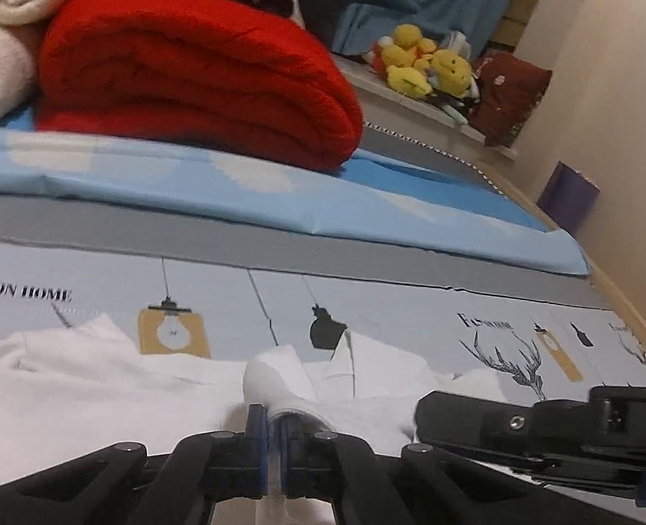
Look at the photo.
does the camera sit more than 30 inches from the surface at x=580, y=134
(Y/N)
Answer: Y
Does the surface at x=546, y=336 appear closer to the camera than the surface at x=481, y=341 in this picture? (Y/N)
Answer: N
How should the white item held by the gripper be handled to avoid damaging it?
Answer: It should be lifted slowly with a gentle but secure grip so that it does not tear or snag.
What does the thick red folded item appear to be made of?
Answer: Soft, plush fabric.
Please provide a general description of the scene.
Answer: The photo shows an indoor room in which a black gripper is holding white cloth over a surface covered with a printed sheet. Behind it lie a light blue patterned cloth and a bulky red folded blanket. Yellow plush toys and a dark reddish-brown cushion rest on a ledge in the background.
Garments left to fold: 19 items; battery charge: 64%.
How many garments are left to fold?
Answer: There are 19 items left to fold.
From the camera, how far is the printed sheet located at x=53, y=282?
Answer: 13 inches
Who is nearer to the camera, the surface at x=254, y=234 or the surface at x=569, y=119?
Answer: the surface at x=254, y=234
